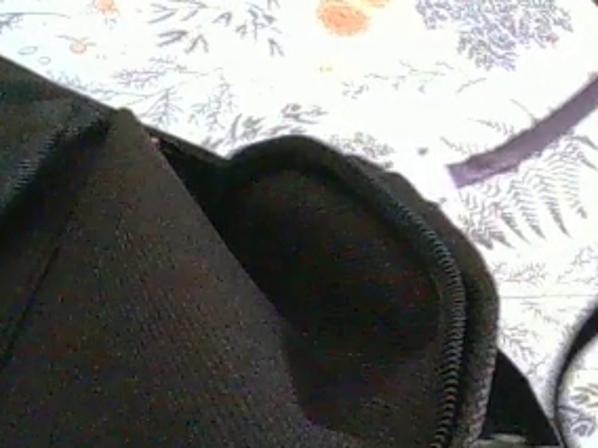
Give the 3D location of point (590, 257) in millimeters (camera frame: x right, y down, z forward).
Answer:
(178, 22, 514)

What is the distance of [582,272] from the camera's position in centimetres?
50.5

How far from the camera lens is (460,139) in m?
0.540

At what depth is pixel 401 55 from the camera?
570mm

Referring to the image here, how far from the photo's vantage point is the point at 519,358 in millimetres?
455

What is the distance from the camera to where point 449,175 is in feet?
1.694

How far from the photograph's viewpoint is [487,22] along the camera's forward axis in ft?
2.027

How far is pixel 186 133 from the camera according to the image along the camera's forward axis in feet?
1.569

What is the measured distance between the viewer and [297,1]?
0.571 m

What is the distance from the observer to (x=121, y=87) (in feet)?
1.590

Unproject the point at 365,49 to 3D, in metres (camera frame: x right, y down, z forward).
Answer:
(0.043, -0.113, 0.563)

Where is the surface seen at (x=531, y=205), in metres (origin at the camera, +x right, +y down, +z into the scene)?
(0.144, -0.010, 0.526)
